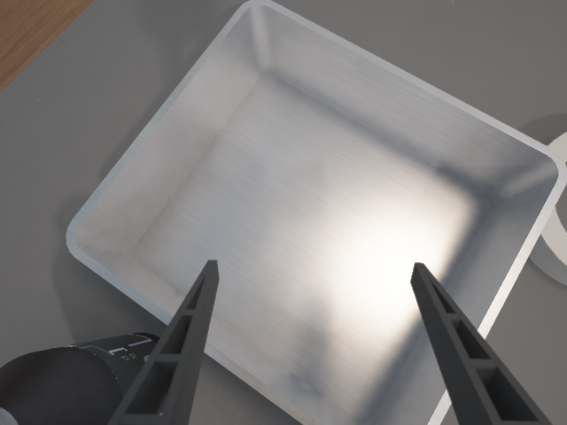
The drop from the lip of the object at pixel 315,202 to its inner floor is 6.6 centimeters.
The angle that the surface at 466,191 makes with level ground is 0 degrees.
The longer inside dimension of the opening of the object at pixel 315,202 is 18.2 centimeters.
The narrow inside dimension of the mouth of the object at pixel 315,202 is 16.2 centimeters.
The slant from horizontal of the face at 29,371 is 61 degrees.
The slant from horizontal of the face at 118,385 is 89 degrees.
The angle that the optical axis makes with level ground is 77 degrees.
